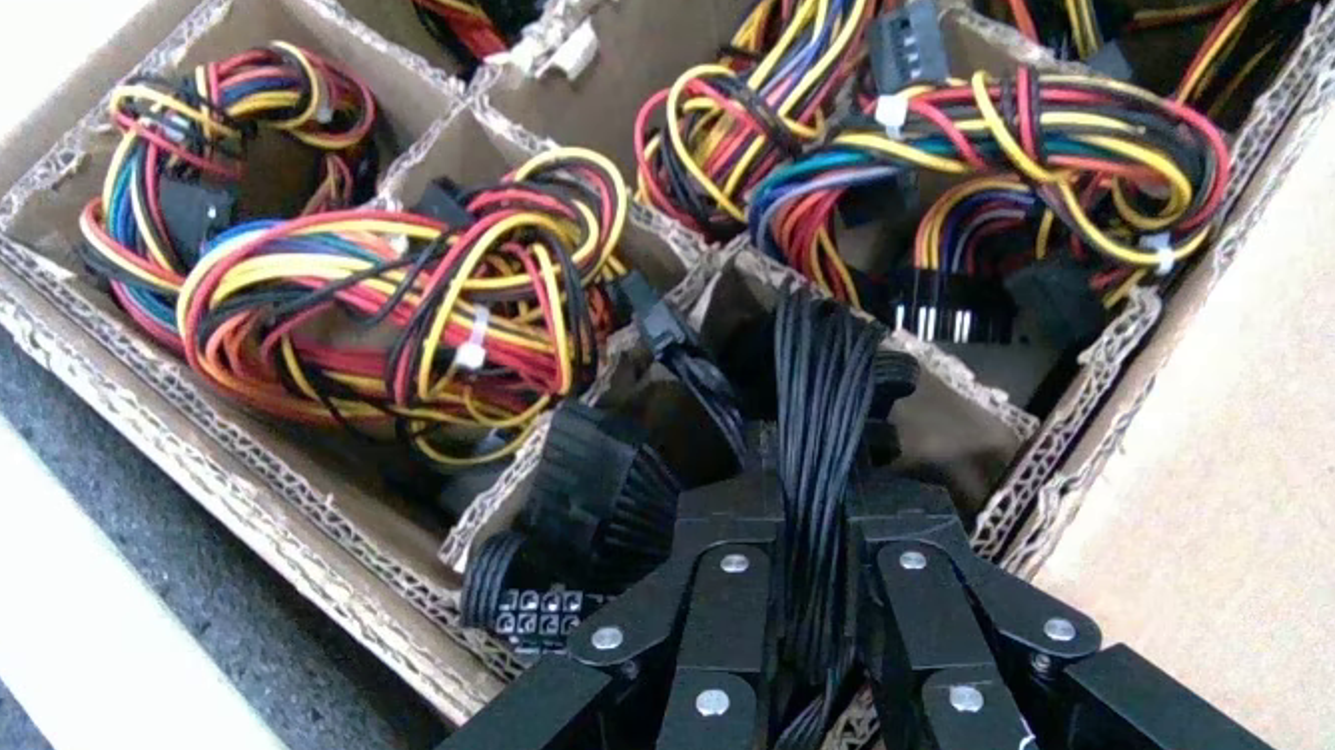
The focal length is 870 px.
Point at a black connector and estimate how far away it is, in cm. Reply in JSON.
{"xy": [904, 38], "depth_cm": 19.3}
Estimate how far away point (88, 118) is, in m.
0.221
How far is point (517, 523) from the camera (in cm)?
17.2
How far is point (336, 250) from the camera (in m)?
0.160
